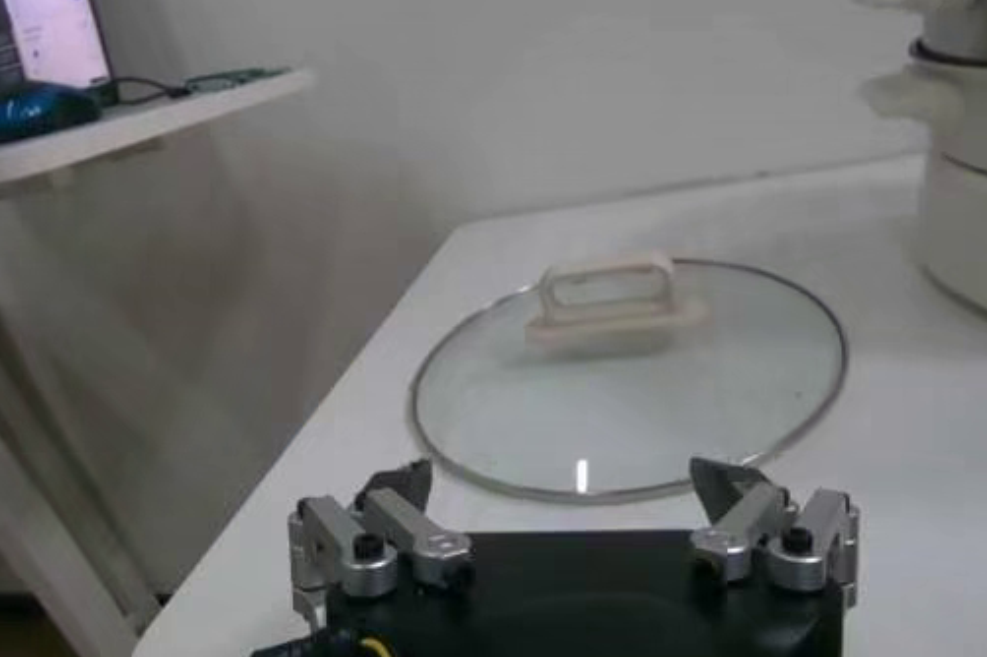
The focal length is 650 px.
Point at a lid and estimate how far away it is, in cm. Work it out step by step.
Pixel: (632, 374)
Edges: (412, 410), (846, 348)
Span in pixels = sqrt((846 - 412)^2 + (410 - 348)^2) = 438 px
Real span: about 27.3 cm
Distance from the camera = focal length * real span / span in pixels = 650 * 27.3 / 438 = 40.5 cm
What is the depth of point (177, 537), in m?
1.18
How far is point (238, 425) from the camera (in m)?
1.01
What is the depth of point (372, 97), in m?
0.74
